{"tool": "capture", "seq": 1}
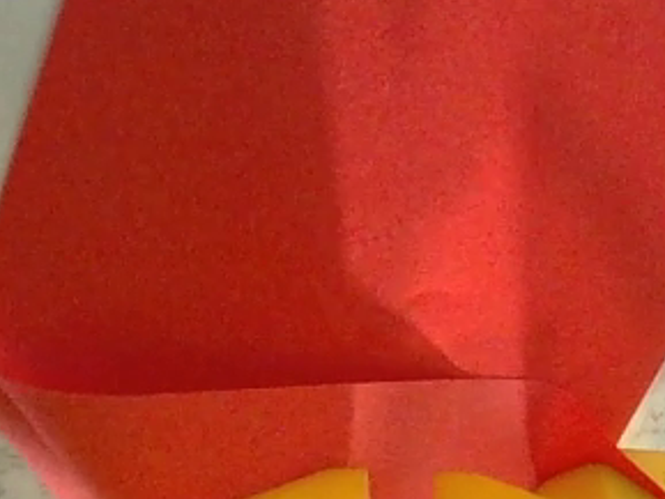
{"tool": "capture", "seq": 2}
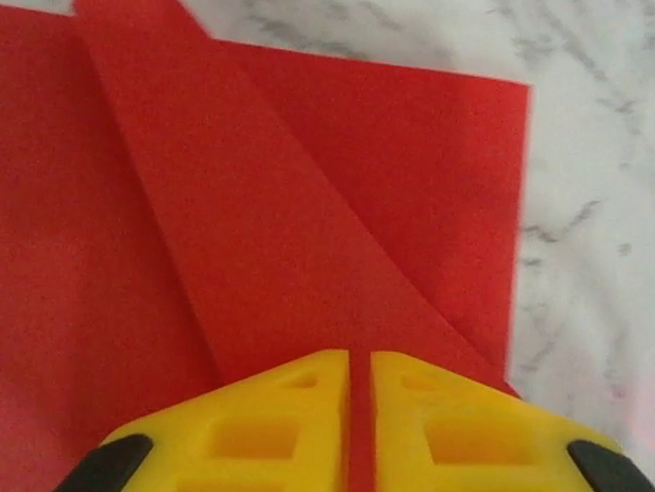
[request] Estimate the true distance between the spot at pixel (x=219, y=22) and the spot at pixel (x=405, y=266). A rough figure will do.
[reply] 0.05m
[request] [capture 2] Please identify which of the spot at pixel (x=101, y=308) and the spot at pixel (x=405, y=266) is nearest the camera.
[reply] the spot at pixel (x=101, y=308)
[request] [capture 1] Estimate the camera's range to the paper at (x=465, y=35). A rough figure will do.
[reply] 0.08m
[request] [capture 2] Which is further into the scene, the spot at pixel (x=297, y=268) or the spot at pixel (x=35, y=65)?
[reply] the spot at pixel (x=297, y=268)
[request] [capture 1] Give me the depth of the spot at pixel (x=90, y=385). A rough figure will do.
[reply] 0.07m
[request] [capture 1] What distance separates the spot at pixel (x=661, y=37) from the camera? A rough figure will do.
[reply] 0.10m
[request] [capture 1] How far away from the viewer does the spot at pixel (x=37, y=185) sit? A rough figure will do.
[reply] 0.06m
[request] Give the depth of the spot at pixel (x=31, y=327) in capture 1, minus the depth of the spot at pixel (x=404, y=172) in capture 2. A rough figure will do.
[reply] -0.03m
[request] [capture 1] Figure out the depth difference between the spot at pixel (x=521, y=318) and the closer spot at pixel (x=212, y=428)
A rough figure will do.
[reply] 0.02m
